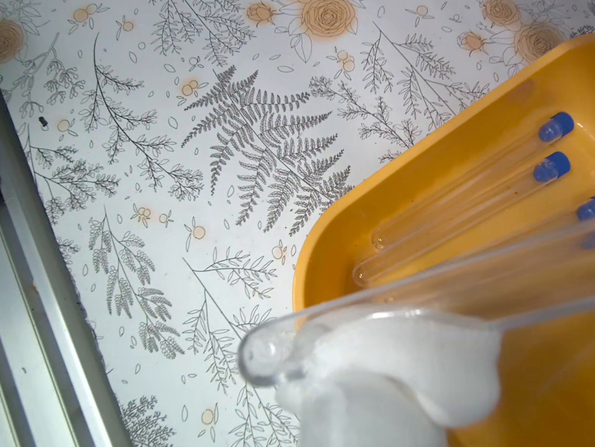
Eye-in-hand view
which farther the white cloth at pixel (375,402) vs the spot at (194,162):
The spot at (194,162).
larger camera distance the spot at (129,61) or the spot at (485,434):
The spot at (129,61).
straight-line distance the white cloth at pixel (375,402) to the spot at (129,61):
303 mm.
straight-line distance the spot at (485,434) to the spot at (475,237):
110 mm.
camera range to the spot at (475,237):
199 mm.
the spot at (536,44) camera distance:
216 mm.
